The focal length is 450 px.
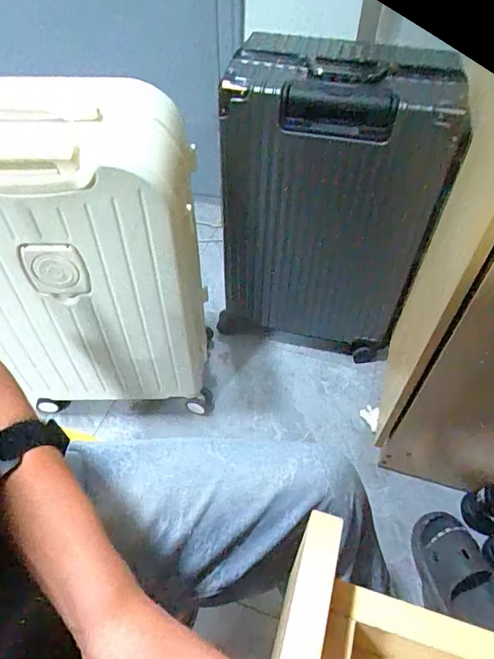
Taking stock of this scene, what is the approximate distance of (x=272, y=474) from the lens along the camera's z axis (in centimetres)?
49.0

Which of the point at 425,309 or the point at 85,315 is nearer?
the point at 85,315

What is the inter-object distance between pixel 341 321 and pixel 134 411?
55.7cm

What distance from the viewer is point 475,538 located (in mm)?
867

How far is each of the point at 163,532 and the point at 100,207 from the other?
0.441 meters

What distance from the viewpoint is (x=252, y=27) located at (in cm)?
86.0

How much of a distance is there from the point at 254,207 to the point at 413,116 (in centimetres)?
37.8

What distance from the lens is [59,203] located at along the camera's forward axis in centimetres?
63.3

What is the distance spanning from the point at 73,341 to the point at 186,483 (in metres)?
0.495

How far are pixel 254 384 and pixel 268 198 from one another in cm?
45.3

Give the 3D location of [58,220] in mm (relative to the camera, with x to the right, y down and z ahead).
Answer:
(-273, -158, 658)

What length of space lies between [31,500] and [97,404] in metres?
0.840

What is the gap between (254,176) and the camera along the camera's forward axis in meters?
0.931

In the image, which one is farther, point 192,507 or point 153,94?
point 153,94

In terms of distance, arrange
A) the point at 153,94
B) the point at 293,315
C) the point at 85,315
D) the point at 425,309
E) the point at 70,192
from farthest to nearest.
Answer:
the point at 293,315, the point at 425,309, the point at 85,315, the point at 153,94, the point at 70,192

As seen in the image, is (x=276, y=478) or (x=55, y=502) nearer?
(x=55, y=502)

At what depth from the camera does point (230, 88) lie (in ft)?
2.567

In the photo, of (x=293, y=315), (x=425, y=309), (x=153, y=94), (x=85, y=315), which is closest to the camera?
(x=153, y=94)

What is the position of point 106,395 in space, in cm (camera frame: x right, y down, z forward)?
(-30.7, 14.4, 99.0)

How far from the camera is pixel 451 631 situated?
0.240m

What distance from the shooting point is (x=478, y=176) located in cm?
77.6

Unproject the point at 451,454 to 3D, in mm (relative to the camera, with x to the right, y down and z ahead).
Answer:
(410, 251, 909)

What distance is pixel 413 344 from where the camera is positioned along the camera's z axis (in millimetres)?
1049
